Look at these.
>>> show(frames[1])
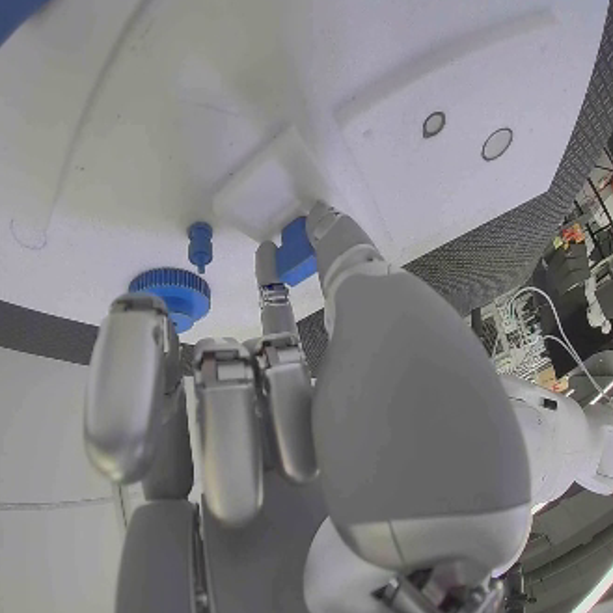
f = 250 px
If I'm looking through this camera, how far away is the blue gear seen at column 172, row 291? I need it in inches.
About 6.3 inches.
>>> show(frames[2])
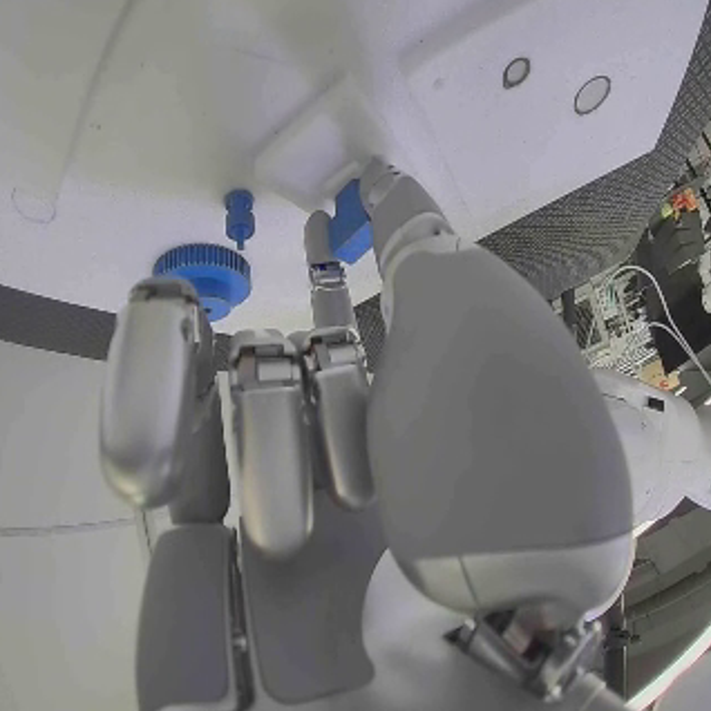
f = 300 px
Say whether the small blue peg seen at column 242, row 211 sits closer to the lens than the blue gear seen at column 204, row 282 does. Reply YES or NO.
YES.
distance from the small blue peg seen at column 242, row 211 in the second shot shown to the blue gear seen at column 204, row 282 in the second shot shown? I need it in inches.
About 2.1 inches.
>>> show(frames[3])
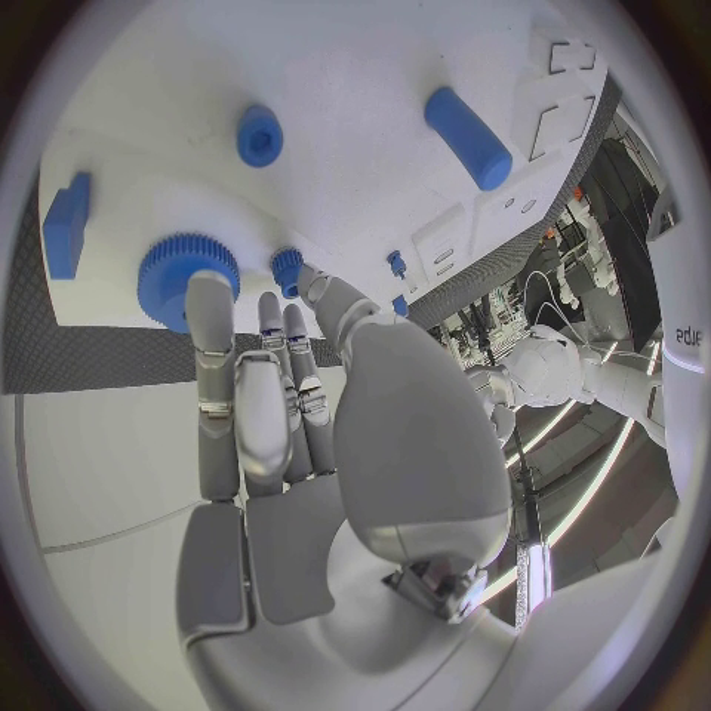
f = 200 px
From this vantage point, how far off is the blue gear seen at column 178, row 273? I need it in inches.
About 2.9 inches.
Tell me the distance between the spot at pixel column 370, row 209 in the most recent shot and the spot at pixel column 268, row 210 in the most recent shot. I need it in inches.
About 2.4 inches.
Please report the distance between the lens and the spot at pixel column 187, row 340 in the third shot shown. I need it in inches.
About 5.9 inches.
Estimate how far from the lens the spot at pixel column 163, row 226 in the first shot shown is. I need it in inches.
About 5.0 inches.
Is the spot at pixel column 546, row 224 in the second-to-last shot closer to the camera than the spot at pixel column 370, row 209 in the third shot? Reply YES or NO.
NO.
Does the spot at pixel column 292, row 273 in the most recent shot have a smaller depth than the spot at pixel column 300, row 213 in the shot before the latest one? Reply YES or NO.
YES.
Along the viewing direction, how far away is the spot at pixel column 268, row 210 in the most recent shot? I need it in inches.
About 3.4 inches.
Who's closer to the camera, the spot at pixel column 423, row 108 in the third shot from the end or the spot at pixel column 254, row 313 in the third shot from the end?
The spot at pixel column 423, row 108 in the third shot from the end.
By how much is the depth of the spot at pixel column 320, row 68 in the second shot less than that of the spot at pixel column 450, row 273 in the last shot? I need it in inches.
7.3 inches.
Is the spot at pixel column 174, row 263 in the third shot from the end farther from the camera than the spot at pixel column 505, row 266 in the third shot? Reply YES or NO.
NO.
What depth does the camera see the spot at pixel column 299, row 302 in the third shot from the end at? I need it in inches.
About 9.9 inches.
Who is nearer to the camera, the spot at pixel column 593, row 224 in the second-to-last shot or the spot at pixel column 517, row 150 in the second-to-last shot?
The spot at pixel column 517, row 150 in the second-to-last shot.
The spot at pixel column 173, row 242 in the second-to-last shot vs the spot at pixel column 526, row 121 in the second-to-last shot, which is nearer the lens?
The spot at pixel column 526, row 121 in the second-to-last shot.
